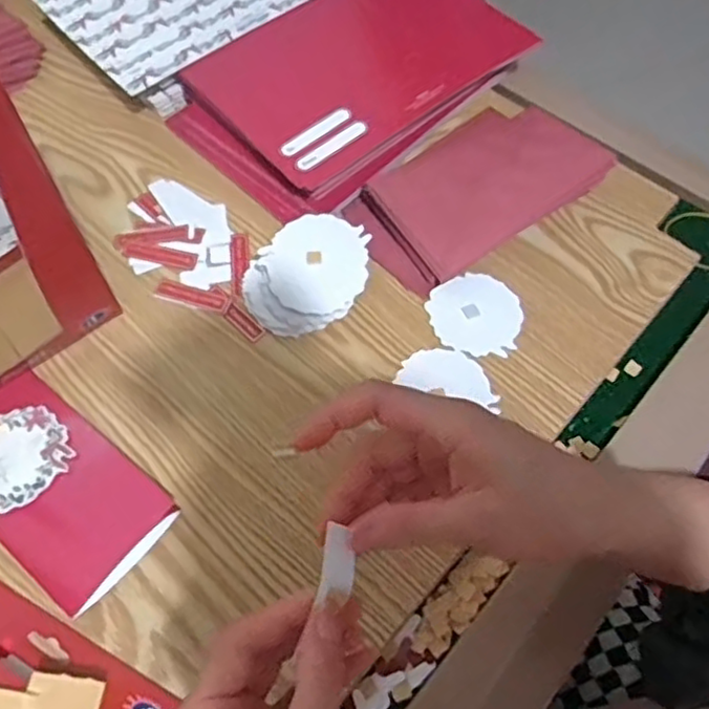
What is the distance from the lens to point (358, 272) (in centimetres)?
49.2

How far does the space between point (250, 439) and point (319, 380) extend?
2.45 inches

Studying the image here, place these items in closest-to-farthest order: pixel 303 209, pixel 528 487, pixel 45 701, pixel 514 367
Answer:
pixel 528 487, pixel 45 701, pixel 514 367, pixel 303 209

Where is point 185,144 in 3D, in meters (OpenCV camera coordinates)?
(-0.143, -0.178, 0.585)

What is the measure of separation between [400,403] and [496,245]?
0.259 m

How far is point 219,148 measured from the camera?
573 mm

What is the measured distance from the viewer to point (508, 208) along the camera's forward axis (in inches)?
20.26

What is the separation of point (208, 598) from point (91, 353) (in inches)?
7.58

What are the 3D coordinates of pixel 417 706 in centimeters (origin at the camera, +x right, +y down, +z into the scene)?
(3.6, 19.7, 39.4)

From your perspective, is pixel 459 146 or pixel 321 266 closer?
pixel 321 266

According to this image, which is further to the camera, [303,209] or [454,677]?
[303,209]

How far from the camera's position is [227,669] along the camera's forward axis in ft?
0.884

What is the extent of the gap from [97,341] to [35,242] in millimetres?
113

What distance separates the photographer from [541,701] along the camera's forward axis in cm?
39.3

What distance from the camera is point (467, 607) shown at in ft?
1.359

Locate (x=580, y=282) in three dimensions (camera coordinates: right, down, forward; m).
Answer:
(0.168, -0.054, 0.513)

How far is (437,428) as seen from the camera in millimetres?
287

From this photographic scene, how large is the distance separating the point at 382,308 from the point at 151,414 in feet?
0.580

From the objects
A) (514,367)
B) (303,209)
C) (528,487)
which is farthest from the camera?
(303,209)

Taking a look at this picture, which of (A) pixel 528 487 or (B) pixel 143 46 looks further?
(B) pixel 143 46

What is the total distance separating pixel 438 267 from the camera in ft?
1.645

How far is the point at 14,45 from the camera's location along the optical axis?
2.029 ft

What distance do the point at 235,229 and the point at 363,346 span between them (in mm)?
146
